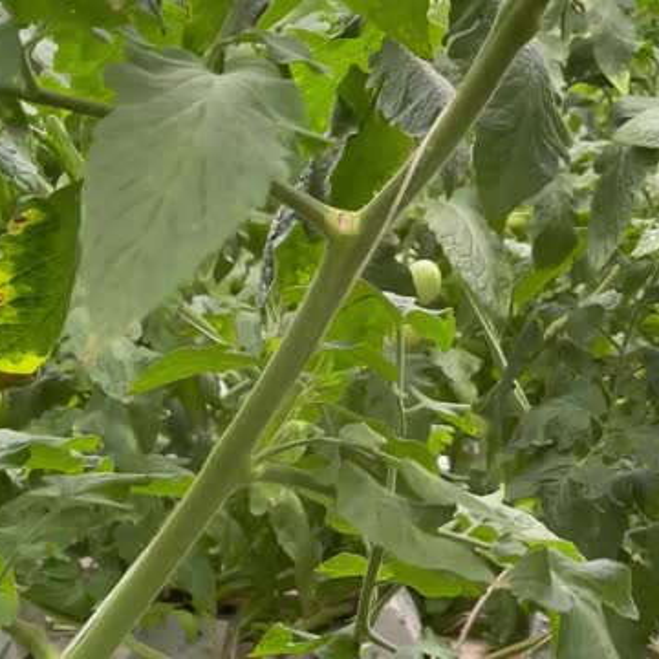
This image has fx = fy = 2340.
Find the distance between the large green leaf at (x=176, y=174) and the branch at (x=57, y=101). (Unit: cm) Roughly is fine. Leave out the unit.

20

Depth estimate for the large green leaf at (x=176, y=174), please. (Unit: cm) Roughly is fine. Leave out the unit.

93

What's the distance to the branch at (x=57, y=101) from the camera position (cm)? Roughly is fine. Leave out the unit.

112

